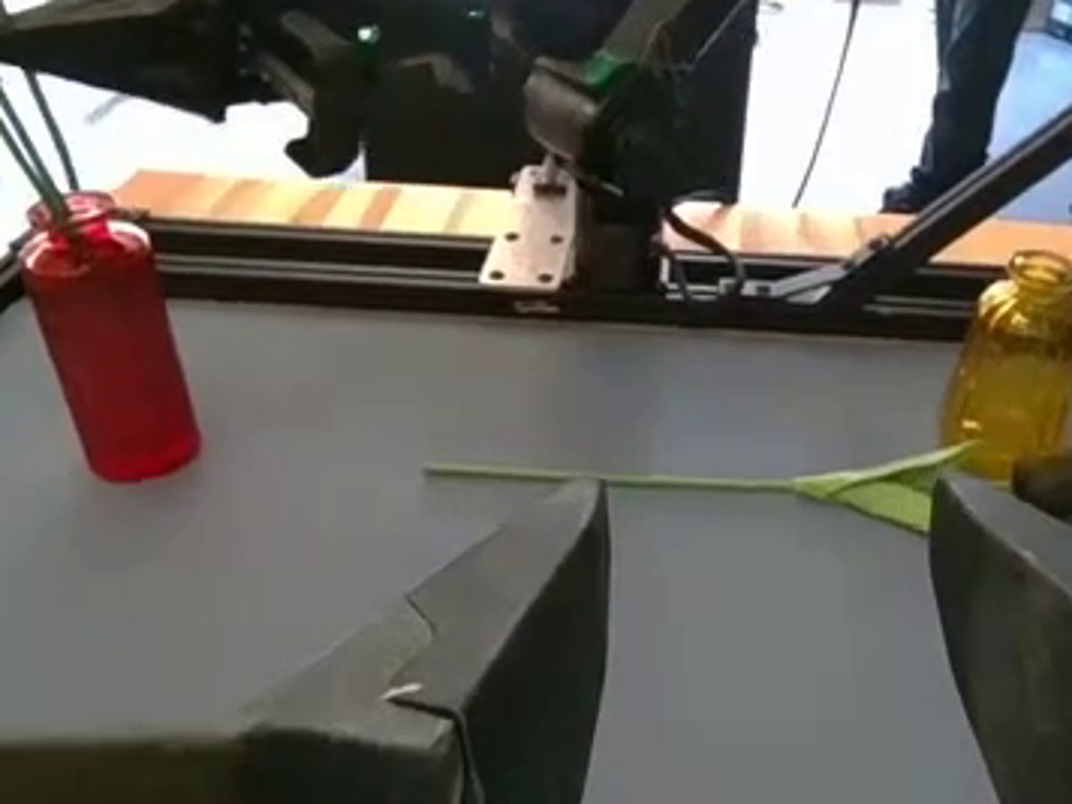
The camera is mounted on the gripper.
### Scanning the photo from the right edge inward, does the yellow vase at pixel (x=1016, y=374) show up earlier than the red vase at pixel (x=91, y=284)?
yes

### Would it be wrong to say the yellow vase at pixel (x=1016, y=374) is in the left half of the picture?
yes

